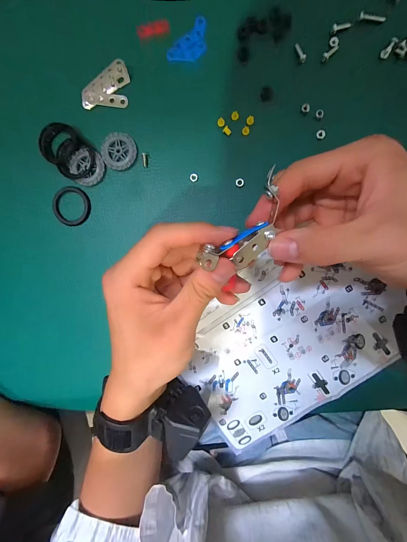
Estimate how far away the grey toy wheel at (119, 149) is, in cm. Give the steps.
Edge pixels: (119, 132), (119, 171)
True size ≈ 3.7 cm
Size in the image = 171 - 132 = 39 px
Focal length ≈ 250 px
Distance = focal length * true size / size in the image = 250 * 3.7 / 39 = 23.7 cm
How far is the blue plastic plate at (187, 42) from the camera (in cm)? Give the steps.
Edge pixels: (205, 18), (167, 61)
True size ≈ 5.0 cm
Size in the image = sqrt((205 - 167)^2 + (61 - 18)^2) = 57 px
Distance = focal length * true size / size in the image = 250 * 5.0 / 57 = 21.9 cm
